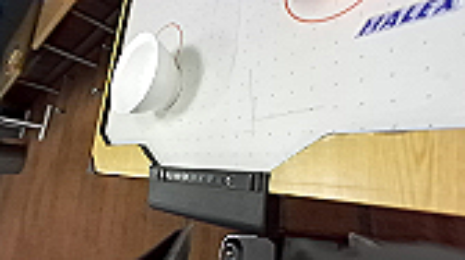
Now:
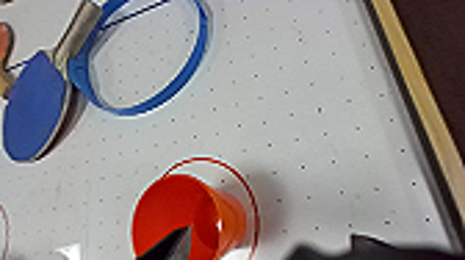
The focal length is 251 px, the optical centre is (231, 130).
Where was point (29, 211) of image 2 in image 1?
[196, 16]
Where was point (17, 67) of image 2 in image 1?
out of view
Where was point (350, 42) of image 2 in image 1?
out of view
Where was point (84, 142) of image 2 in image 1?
out of view
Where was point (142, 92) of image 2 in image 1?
out of view
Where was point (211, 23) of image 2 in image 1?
out of view
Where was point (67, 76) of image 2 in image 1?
out of view
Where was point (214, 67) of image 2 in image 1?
out of view
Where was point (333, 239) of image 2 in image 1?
out of view
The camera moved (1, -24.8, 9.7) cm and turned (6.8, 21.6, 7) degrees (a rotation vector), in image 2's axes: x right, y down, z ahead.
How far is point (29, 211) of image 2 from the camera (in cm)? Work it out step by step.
Same point in image 1: (196, 16)
Lens distortion: small
Corrected for the turn = (196, 16) rotated by (-6.8, -21.6, -7) degrees = (79, 49)
Shift in y = 49 - 211 = -162 px
Pixels from centre = 49 - 130 = -81 px
Depth = (focal length * move down - pixels from centre * move ahead) / shift = (251 * (-24.8) - (-81) * 9.7) / (-162) = (-6224.8 - (-785.7)) / (-162) = -5439.1 / (-162) = 33.6 cm
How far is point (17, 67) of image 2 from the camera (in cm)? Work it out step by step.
Same point in image 1: out of view, so can't triangulate
Depth ~ 44.4 cm
